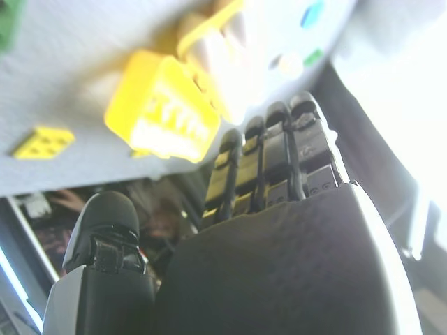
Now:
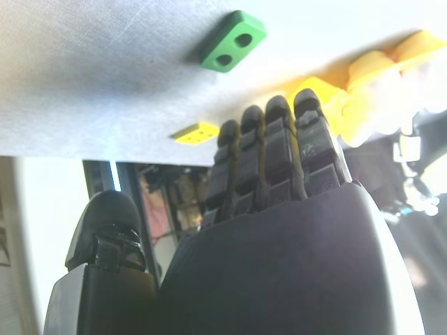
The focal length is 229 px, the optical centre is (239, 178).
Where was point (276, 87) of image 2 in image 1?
[104, 68]
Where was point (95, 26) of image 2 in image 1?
out of view
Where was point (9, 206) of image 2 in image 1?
out of view
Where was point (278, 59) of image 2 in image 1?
[75, 31]
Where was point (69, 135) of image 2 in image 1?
out of view
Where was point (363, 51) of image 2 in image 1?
[178, 13]
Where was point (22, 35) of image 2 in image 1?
out of view
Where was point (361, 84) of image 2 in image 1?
[186, 45]
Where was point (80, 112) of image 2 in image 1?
out of view
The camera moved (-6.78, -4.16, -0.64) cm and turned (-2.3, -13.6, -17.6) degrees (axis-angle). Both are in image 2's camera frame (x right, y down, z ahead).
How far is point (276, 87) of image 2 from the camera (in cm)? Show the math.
Same point in image 1: (104, 68)
Lens distortion: small
Without the rotation = (104, 68) rotated by (2.3, 13.6, 17.6) degrees = (203, 41)
Parallax in x = 203 - 276 = -73 px
Pixels from centre = 203 - 239 = -36 px
Depth = (focal length * move right - pixels from centre * move ahead) / parallax = (229 * (-6.78) - (-36) * (-0.64)) / (-73) = (-1552.62 - 23.04) / (-73) = -1575.66 / (-73) = 21.6 cm
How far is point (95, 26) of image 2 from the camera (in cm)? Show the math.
Same point in image 1: out of view, so can't triangulate
Depth: about 10.6 cm
